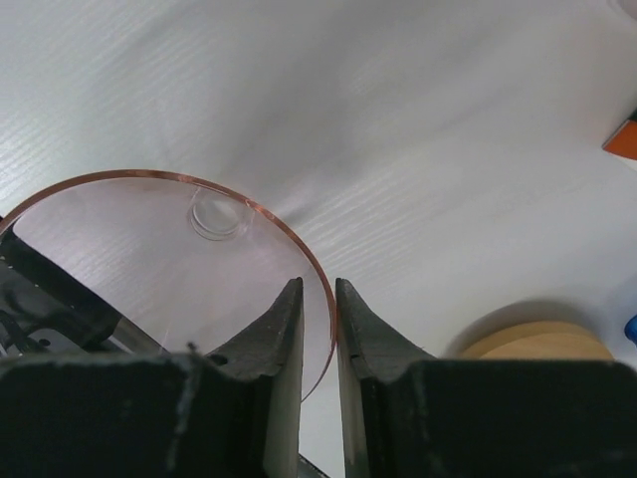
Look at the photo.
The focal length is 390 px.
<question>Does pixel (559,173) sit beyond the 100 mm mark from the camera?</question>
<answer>yes</answer>
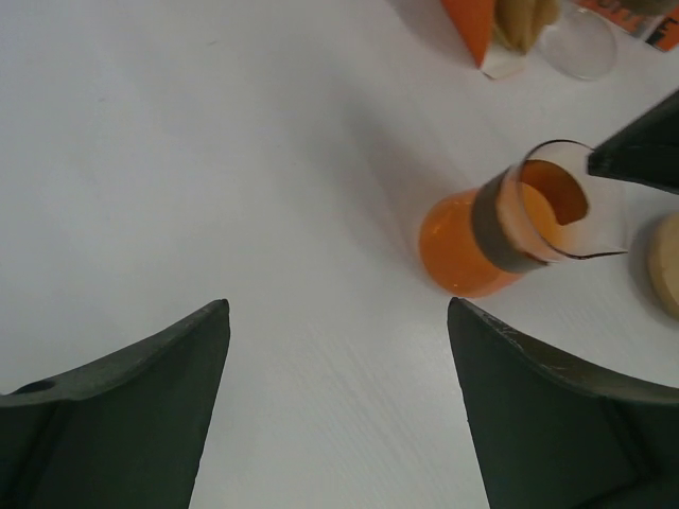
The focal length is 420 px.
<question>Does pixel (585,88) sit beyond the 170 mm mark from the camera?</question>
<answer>yes</answer>
